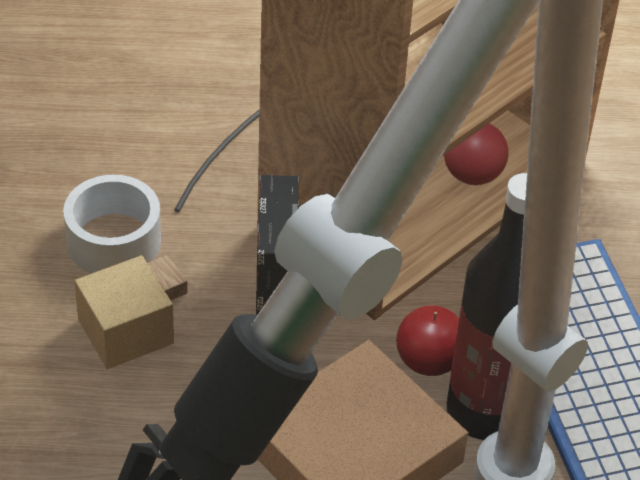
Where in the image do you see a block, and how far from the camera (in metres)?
[169,277], 1.755 metres

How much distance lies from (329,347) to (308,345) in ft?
2.04

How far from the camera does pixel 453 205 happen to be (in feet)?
6.06

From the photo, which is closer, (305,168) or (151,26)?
(305,168)

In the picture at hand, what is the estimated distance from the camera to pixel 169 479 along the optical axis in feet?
3.84

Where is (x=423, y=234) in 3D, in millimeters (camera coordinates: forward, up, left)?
(1820, 6, -105)

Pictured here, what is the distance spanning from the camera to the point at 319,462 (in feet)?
5.19

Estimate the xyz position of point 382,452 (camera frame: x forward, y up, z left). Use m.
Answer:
(1.592, -0.188, -0.055)

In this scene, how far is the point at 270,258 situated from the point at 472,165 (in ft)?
1.10

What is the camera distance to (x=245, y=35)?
202.4cm

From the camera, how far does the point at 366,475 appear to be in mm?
1575

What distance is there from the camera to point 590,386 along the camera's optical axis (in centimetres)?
169.0

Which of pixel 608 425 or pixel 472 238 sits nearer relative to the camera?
pixel 608 425

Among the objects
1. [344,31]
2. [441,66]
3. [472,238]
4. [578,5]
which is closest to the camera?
[441,66]

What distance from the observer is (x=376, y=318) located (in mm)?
1755

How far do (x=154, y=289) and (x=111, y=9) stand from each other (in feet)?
1.56

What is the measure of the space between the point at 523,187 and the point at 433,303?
329mm

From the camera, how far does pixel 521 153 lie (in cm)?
190.2
